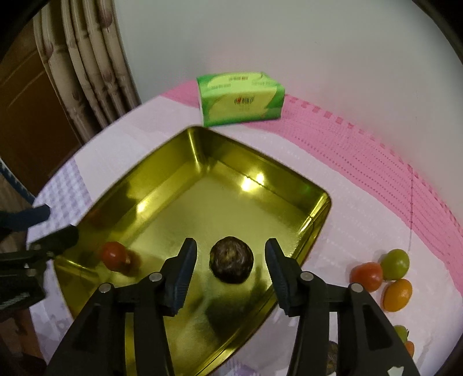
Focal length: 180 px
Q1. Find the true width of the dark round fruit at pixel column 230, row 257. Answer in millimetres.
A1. 38 millimetres

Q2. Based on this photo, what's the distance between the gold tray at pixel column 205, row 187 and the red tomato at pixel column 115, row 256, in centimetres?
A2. 12.5 centimetres

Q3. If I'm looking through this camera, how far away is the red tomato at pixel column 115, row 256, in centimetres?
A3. 13.9 centimetres

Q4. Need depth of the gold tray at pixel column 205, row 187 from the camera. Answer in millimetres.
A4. 205 millimetres

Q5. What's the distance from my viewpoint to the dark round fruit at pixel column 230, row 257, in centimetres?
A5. 13.5 centimetres

